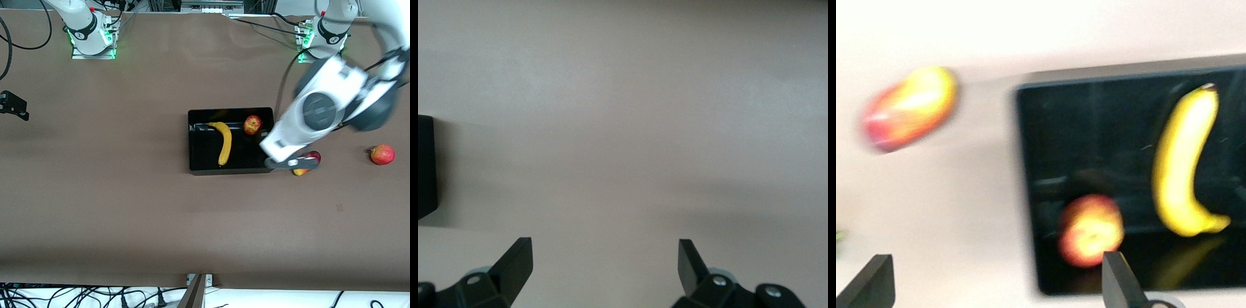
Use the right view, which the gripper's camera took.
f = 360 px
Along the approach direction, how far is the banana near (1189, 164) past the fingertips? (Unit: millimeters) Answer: Roughly 237 millimeters ahead of the tips.
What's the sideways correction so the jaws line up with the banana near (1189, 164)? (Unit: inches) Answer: 7.8 inches to the right.
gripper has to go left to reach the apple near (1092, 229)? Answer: No
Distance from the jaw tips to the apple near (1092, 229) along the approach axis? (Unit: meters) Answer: 0.230 meters along the approach axis.
